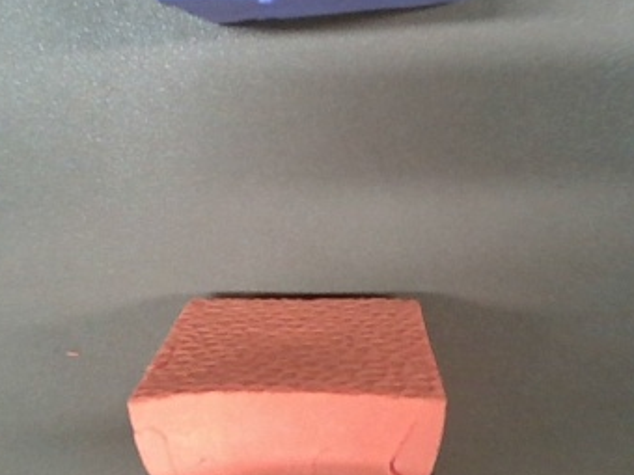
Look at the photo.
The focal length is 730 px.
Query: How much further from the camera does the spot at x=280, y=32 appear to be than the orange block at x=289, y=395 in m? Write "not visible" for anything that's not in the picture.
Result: 0.048
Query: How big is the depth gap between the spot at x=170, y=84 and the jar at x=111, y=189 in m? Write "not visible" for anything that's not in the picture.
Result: not visible
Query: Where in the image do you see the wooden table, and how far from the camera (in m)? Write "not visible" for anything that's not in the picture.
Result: not visible
